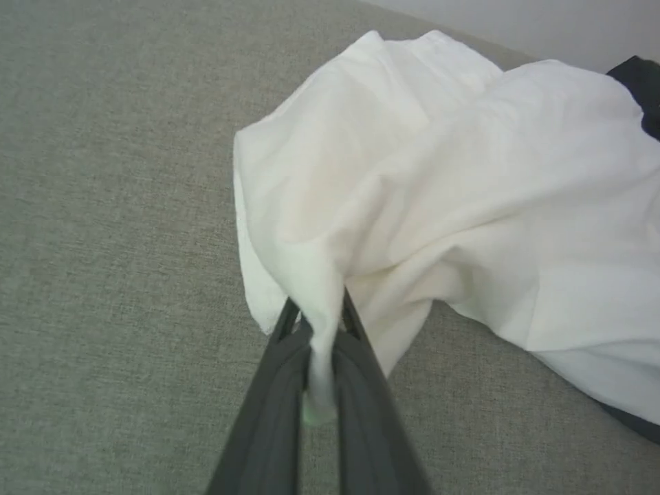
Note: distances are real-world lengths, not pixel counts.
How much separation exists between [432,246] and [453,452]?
106 mm

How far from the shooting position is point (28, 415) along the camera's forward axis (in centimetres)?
14.1

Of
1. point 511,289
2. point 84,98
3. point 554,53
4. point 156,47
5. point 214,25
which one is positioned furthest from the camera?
point 554,53

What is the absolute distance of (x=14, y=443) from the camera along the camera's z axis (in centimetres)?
13.7

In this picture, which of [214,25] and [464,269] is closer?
[464,269]

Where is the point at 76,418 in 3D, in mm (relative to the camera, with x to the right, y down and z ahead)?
(-109, 74, 144)

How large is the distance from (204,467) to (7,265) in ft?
0.430

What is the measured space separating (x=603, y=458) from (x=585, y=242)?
122 mm

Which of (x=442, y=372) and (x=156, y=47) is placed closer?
(x=442, y=372)

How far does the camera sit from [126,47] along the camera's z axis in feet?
0.731

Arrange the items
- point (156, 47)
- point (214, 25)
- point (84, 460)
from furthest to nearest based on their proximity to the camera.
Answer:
point (214, 25) → point (156, 47) → point (84, 460)

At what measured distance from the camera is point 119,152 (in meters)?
0.185

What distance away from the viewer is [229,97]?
0.715ft

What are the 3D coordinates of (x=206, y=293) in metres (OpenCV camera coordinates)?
(-0.061, 0.022, 0.167)

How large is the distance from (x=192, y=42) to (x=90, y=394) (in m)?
0.231

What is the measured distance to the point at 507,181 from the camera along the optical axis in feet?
0.585

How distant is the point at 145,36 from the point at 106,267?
0.176 metres

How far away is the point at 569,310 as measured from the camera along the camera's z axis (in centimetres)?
17.8

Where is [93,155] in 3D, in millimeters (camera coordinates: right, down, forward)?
(-130, -50, 182)

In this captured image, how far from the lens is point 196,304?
0.539 ft

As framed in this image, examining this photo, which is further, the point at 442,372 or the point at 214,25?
the point at 214,25

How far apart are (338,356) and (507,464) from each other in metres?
0.159

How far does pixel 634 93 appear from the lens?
0.281 meters
